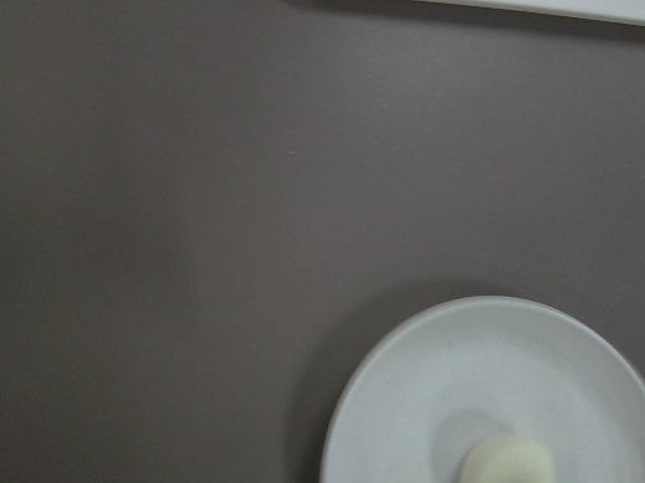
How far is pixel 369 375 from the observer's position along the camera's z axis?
0.30m

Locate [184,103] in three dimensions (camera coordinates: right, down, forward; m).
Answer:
(-0.078, -0.078, 0.326)

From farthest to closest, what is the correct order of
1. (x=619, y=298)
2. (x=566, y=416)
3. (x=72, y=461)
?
(x=619, y=298) > (x=566, y=416) > (x=72, y=461)

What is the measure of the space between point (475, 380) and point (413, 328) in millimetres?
53

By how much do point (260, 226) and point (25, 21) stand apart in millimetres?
173

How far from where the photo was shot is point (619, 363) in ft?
1.05

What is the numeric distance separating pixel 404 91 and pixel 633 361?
21.3 centimetres

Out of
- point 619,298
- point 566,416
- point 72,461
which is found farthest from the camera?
point 619,298

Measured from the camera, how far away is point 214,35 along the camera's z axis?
334mm

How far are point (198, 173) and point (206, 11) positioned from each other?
0.319 ft

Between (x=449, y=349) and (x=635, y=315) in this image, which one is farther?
(x=635, y=315)

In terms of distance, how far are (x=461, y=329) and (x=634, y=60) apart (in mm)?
219

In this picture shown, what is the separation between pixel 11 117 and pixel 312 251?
17.8cm

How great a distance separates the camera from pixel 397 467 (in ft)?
1.02

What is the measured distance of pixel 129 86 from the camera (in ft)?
1.06

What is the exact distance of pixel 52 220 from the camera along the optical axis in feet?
1.00

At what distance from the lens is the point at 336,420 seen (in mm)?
294

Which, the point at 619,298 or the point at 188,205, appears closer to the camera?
the point at 188,205

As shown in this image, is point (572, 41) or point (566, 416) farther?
point (572, 41)

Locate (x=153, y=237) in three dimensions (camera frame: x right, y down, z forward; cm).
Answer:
(-9.2, -0.2, 31.3)

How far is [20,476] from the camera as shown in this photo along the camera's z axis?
28.8 cm

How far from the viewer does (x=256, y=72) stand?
1.100 feet

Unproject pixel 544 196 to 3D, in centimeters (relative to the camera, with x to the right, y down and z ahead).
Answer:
(13.6, -2.7, 35.4)
